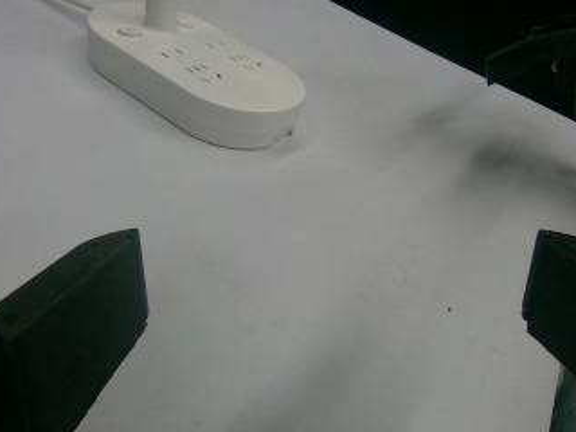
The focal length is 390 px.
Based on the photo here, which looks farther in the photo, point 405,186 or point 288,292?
point 405,186

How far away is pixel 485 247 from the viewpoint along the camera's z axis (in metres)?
0.255

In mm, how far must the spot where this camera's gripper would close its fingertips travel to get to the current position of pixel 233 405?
80

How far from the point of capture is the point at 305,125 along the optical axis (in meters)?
0.309

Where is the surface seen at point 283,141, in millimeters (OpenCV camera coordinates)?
(-3, -54, 284)

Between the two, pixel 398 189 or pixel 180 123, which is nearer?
pixel 180 123

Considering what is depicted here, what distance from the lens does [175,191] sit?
21.9cm

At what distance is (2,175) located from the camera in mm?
196

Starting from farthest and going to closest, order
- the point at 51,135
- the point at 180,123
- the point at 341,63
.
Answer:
the point at 341,63 > the point at 180,123 > the point at 51,135

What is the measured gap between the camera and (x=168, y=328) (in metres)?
0.161

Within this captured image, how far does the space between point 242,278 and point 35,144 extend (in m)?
0.140

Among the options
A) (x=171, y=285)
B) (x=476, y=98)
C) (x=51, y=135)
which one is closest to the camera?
(x=171, y=285)

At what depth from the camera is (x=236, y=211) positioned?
0.720 feet

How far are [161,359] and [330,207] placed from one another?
5.26 inches

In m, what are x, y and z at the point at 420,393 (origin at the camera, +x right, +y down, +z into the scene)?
(0.058, 0.077, 0.168)

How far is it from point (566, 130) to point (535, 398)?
0.412 meters

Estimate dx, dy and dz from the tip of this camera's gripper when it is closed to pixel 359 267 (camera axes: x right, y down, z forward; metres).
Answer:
(0.026, 0.022, 0.101)

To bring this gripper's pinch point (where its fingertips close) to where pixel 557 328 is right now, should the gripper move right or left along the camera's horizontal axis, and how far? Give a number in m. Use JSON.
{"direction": "right", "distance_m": 0.041}

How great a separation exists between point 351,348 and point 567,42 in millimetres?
290

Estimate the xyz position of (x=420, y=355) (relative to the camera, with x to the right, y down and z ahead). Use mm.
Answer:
(63, 66, 182)

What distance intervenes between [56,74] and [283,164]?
0.558 ft

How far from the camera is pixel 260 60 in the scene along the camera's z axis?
302mm

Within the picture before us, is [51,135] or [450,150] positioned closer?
[51,135]

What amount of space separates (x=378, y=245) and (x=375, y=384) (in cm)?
8.5

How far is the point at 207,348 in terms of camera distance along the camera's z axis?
6.25 inches

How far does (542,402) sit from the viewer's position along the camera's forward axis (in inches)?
7.09

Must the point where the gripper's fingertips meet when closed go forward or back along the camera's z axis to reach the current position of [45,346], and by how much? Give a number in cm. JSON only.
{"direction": "back", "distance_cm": 5.3}
